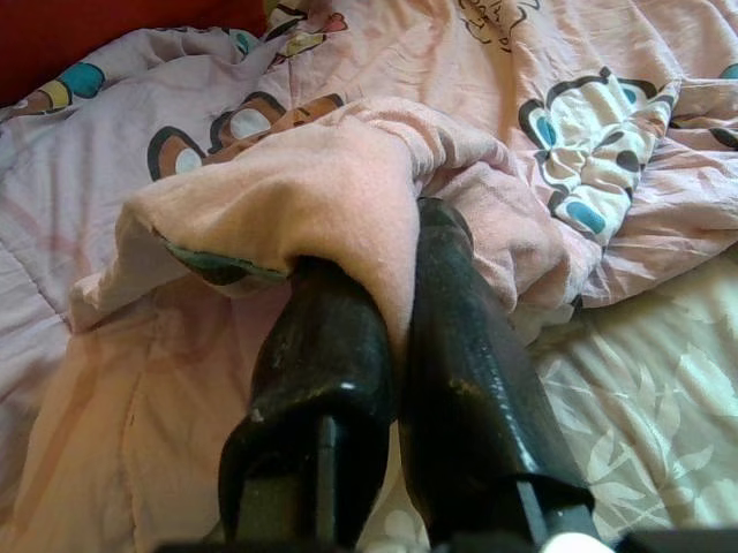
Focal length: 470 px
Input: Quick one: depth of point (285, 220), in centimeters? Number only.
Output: 6.7
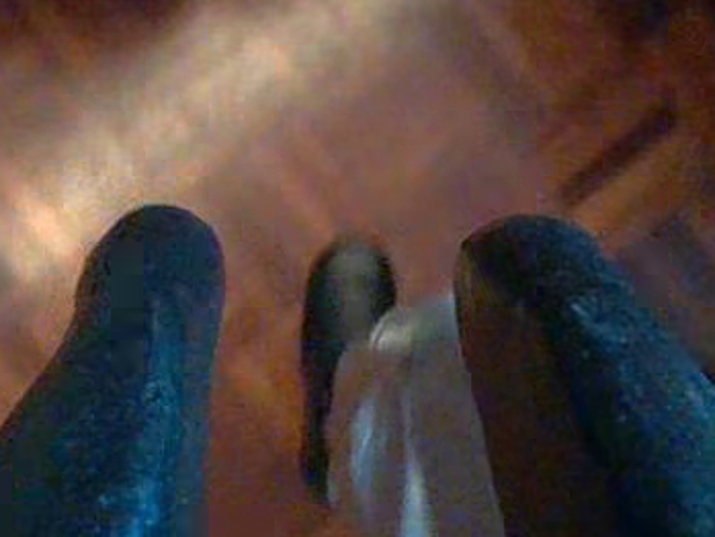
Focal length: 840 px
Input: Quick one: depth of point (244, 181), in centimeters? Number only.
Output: 65.3
